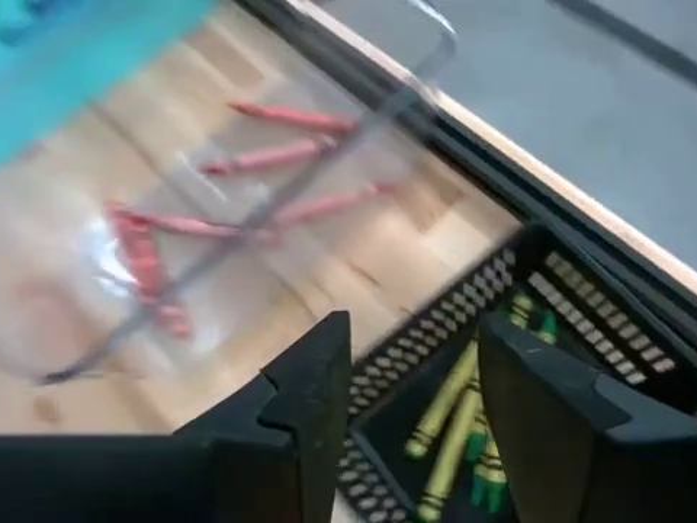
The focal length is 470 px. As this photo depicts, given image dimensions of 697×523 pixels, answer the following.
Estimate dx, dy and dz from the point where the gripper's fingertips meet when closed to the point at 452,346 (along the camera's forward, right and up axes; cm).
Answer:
(15.0, 4.0, -2.9)

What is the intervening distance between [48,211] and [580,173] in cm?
120.7

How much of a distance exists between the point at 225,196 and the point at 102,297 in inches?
3.89

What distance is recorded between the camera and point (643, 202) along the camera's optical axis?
114.6cm

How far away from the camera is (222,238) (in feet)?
1.000

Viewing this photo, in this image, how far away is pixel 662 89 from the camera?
1.267 meters

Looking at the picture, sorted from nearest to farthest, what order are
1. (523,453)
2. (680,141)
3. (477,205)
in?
1. (523,453)
2. (477,205)
3. (680,141)

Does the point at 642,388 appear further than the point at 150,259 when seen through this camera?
No

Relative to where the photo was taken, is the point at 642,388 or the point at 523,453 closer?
the point at 523,453

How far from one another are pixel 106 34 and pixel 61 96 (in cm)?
6.5

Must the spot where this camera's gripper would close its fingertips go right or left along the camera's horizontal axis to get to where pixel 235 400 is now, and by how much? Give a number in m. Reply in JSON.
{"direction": "left", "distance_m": 0.033}

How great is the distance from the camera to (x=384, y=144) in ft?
1.034

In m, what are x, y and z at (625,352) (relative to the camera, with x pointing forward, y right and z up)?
(0.225, 0.137, -0.045)

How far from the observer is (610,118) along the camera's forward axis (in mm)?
1255

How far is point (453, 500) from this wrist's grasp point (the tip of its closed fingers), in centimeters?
16.1

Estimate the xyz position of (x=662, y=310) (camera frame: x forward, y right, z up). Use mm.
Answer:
(235, 164, -25)

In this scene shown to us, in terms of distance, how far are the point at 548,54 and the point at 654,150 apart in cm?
42.6

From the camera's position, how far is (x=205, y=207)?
12.45 inches

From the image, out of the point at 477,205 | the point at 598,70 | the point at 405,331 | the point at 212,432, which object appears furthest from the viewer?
the point at 598,70

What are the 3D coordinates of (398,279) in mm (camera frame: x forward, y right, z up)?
(282, 30, -11)

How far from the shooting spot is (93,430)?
0.902 feet

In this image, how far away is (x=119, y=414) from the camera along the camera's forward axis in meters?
0.276

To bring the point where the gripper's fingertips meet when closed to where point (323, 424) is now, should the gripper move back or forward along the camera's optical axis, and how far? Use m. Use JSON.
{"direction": "back", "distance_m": 0.037}

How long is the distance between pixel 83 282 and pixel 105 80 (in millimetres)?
165

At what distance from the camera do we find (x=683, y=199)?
1.135 metres

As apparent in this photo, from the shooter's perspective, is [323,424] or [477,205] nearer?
[323,424]

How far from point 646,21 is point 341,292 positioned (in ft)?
5.260
